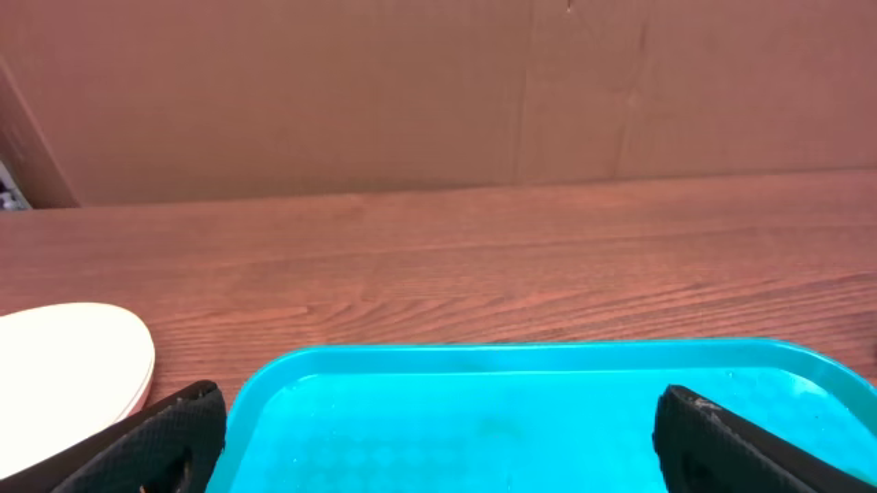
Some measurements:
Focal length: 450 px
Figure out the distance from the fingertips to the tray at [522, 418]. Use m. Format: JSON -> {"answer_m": 0.219}
